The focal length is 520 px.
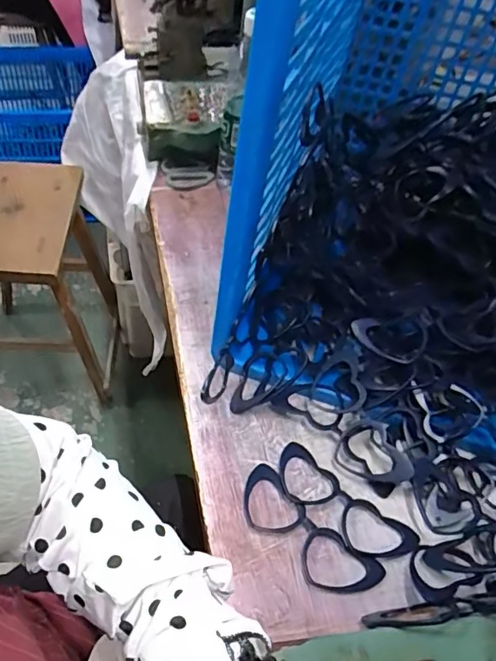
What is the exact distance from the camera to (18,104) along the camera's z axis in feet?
6.968

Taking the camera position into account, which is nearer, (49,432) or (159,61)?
(49,432)

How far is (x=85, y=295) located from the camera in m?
1.725

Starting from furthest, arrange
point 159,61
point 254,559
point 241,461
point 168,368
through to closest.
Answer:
1. point 168,368
2. point 159,61
3. point 241,461
4. point 254,559

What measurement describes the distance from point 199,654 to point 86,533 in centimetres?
9.7

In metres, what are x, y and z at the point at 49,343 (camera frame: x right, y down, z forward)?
(-0.489, 0.034, 1.234)

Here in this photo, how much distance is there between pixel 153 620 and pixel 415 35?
0.720m

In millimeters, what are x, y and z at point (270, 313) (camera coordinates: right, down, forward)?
(23, -15, 658)

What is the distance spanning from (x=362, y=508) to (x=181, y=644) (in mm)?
284

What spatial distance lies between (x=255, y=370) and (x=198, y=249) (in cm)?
23.7

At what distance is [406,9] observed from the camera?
705 mm

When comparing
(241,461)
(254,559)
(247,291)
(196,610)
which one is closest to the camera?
(196,610)

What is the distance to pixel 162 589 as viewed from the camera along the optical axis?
0.274 metres

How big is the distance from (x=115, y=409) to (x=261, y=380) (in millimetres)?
989

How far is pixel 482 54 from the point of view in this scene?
0.714 meters

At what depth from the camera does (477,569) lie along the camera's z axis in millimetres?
456

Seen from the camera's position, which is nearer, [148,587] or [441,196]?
[148,587]

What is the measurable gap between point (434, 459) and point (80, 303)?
4.653 ft

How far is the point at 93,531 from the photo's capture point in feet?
0.969

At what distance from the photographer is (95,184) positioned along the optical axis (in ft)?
4.334

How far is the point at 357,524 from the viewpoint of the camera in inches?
19.48

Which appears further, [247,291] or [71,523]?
[247,291]

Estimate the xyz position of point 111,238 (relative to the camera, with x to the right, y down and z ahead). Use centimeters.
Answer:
(-36.4, -23.0, 137.9)
